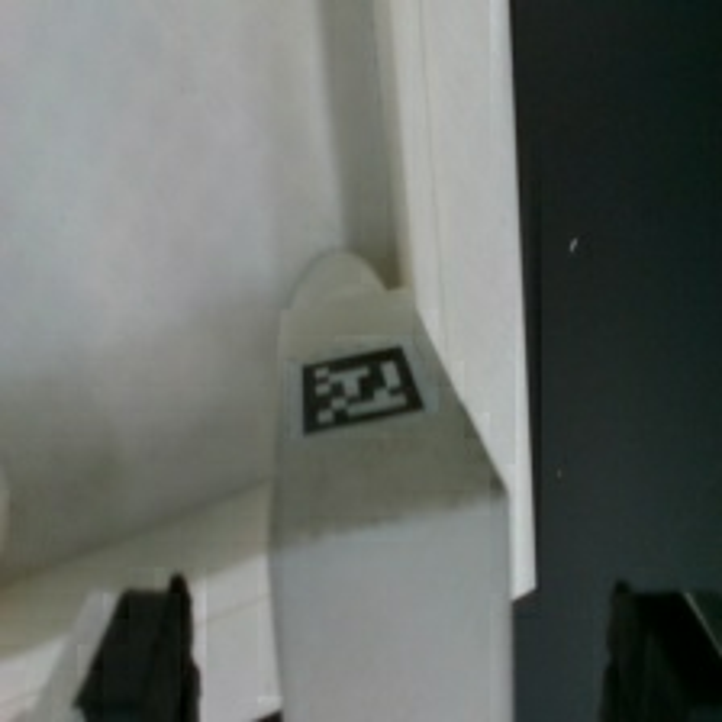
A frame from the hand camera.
<question>Checking: how far is the point at (449, 549) from my camera right now? Use mm.</question>
<answer>Roughly 69 mm.</answer>
<question>nearer the camera? the point at (336, 78) or the point at (285, 388)</question>
<answer>the point at (285, 388)</answer>
<question>Depth-wise, which is further back, the point at (510, 78) or the point at (323, 204)?</question>
<answer>The point at (323, 204).</answer>
<question>Compute the depth of the point at (423, 301) in camera coordinates. Use mm.</question>
<answer>The depth is 126 mm.</answer>
